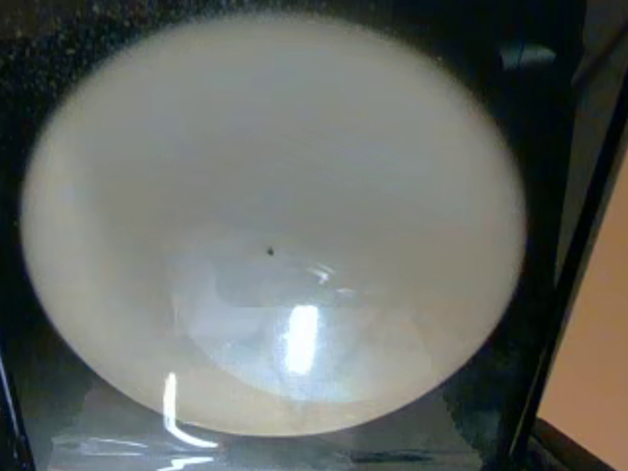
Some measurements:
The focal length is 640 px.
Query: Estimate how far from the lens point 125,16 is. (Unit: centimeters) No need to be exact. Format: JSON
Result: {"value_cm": 6}
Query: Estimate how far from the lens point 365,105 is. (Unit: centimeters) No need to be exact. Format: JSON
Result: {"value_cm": 6}
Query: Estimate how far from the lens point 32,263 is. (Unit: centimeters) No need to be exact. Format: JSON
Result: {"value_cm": 7}
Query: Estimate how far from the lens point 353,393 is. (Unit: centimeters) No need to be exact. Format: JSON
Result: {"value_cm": 8}
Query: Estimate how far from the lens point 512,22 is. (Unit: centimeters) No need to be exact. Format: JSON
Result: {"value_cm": 6}
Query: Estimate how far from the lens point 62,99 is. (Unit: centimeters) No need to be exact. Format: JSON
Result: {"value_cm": 6}
